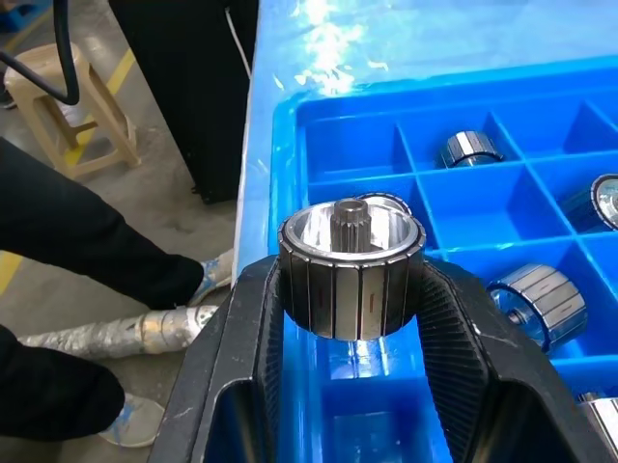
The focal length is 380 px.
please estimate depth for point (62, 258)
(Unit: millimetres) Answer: approximately 682mm
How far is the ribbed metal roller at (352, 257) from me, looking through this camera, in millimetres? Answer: approximately 81mm
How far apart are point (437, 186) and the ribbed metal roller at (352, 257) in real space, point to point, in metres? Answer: approximately 0.123m
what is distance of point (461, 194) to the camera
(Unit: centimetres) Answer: approximately 19.1cm
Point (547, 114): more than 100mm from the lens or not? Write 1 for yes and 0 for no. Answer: 1
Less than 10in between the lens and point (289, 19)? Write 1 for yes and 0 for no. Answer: 0
